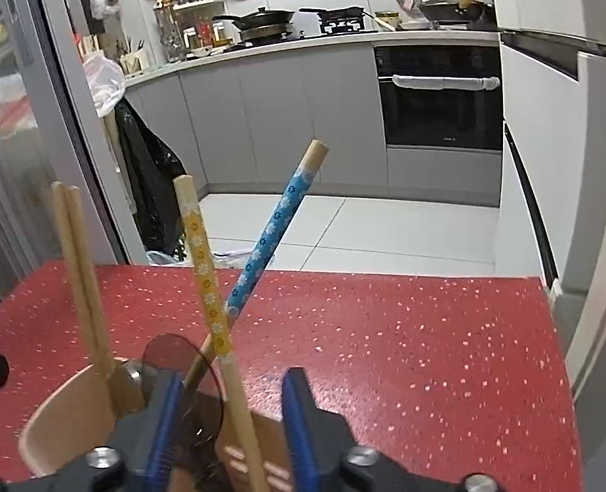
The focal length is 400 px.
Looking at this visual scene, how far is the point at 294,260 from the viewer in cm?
158.8

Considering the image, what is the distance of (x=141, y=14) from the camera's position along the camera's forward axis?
1970 millimetres

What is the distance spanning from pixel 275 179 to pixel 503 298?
5.930 feet

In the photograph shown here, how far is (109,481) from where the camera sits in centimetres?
6.4

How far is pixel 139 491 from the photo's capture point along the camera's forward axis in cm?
6.4

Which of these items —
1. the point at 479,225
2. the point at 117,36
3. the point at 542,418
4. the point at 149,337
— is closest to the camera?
the point at 542,418

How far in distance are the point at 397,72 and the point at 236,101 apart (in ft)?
2.70

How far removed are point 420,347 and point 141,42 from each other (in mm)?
2382

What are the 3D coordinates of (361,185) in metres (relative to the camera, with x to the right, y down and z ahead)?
(0.287, -0.297, 1.947)

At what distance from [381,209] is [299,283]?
1465 millimetres

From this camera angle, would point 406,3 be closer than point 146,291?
No

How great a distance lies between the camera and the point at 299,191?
0.546ft

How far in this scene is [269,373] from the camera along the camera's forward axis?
1.135ft

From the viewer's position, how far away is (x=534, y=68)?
1.829ft

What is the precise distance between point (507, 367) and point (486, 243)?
1.34 metres

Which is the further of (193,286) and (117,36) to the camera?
(117,36)

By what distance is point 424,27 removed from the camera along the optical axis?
1.78 metres

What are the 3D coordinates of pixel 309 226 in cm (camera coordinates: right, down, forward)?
(3.2, -8.8, 181.7)

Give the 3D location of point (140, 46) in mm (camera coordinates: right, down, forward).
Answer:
(-905, -1221, 2058)

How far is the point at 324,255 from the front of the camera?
62.94 inches

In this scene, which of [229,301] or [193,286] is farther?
[193,286]

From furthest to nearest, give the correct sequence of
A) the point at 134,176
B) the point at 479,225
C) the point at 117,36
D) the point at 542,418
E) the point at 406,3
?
the point at 117,36
the point at 406,3
the point at 479,225
the point at 134,176
the point at 542,418

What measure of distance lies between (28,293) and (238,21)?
1845mm
